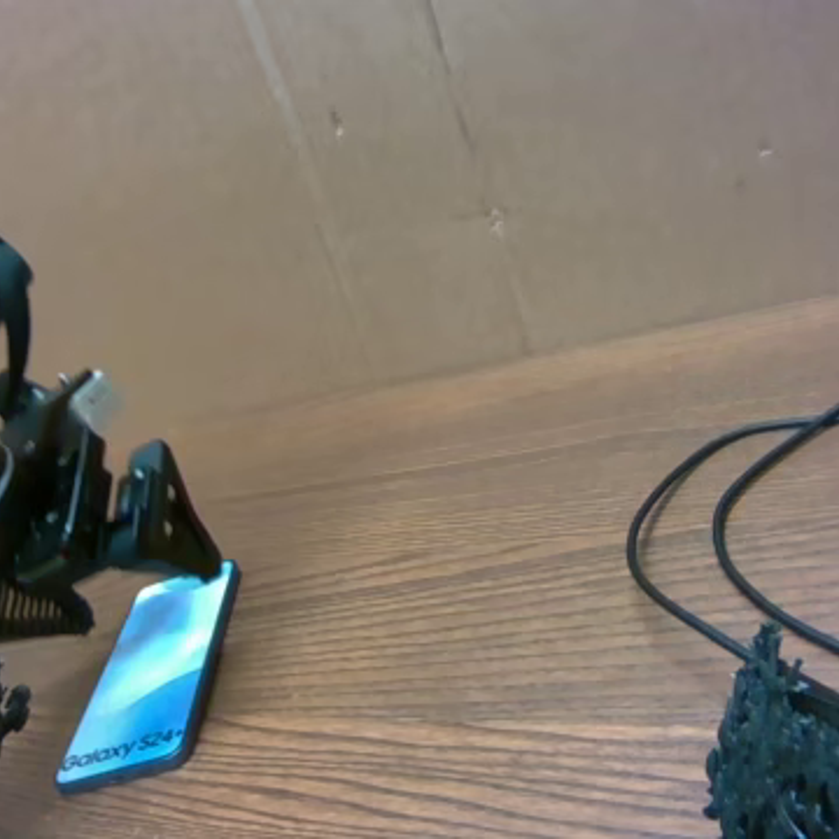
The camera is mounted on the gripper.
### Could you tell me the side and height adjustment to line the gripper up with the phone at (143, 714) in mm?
left: 119 / down: 237

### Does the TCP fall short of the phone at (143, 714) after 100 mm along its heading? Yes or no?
yes

